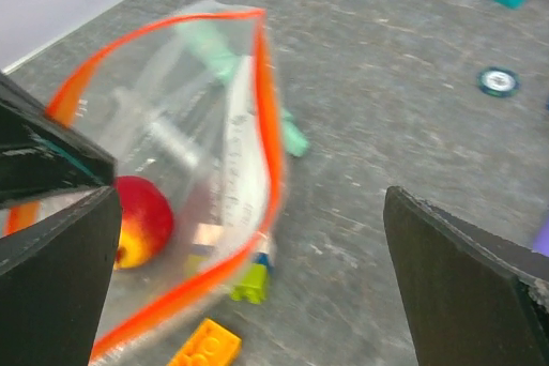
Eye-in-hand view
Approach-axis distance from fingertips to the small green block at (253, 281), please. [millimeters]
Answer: 62 millimeters forward.
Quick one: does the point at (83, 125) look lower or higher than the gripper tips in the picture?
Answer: The point at (83, 125) is higher in the picture.
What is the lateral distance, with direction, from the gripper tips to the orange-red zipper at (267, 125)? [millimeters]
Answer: Around 7 millimeters right.
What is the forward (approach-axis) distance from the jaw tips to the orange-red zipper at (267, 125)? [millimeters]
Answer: Still 69 millimeters.
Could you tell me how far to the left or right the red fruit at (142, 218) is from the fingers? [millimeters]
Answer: That's 87 millimeters left.
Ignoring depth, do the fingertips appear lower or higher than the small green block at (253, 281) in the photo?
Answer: The fingertips are higher in the photo.
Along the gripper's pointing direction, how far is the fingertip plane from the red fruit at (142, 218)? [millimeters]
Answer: Still 100 millimeters.
